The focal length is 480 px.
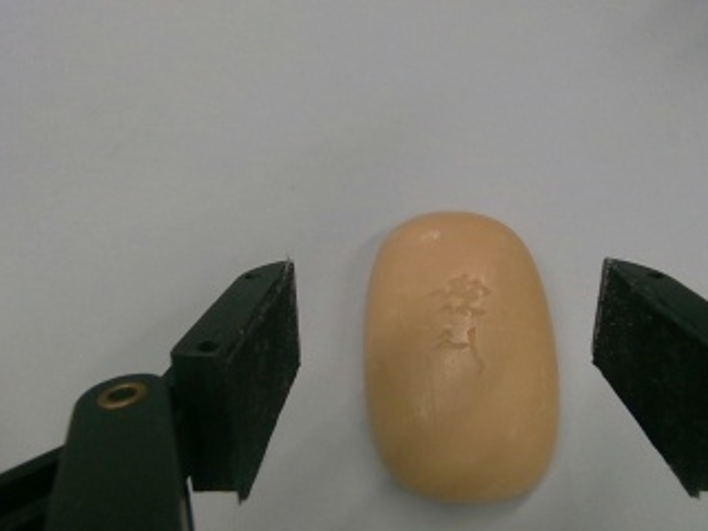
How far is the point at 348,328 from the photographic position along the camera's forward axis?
0.17 meters

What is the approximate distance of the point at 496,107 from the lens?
0.702ft

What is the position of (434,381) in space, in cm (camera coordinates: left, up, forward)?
(-2.3, -3.3, 13.4)

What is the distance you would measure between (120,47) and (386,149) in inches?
5.87

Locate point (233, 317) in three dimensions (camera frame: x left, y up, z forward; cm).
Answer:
(1.9, -0.8, 7.8)

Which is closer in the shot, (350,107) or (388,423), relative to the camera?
(388,423)

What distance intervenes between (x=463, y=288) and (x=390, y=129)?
0.10 meters

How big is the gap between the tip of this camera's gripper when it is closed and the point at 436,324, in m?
0.03

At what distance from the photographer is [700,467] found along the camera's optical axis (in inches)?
2.56

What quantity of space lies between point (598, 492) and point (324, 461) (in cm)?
8.3

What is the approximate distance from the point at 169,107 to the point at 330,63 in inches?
3.07

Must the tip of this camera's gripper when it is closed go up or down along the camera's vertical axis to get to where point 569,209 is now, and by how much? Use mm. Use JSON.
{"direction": "up", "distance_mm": 30}

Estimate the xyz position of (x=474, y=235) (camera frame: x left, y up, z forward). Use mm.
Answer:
(-40, 10, 157)

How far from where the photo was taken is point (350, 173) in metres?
0.20

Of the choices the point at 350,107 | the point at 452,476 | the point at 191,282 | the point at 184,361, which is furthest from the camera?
the point at 350,107

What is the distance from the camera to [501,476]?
126 millimetres

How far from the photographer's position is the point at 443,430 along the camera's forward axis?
129 millimetres

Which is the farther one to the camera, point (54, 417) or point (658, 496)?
point (54, 417)

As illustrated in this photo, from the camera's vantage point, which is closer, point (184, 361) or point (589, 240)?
point (184, 361)

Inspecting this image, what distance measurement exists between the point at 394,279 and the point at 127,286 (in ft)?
0.33

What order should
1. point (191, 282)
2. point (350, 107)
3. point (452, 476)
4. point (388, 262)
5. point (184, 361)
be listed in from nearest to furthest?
point (184, 361), point (452, 476), point (388, 262), point (191, 282), point (350, 107)

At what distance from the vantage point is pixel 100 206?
0.662 feet

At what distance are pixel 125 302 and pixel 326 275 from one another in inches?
2.86

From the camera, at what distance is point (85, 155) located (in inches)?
8.48

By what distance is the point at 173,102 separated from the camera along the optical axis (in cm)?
22.8

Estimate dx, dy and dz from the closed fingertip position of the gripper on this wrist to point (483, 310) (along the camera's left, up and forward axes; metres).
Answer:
(-0.019, -0.006, 0.029)

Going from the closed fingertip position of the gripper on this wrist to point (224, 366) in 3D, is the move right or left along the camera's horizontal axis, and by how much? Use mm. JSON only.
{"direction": "left", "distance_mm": 38}
